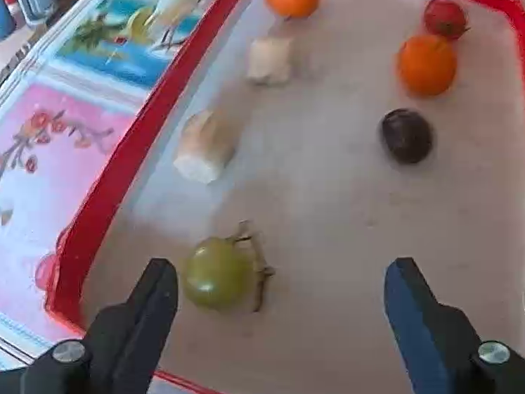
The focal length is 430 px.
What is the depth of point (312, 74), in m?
0.25
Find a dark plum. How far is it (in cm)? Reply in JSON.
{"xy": [405, 134], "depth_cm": 20.0}
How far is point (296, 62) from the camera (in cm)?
25.2
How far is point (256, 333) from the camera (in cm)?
16.2
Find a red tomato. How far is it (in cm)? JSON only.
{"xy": [445, 18], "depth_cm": 25.2}
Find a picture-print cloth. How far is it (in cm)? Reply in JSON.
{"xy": [18, 148], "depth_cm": 20.4}
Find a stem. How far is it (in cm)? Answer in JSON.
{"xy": [263, 273], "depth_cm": 17.7}
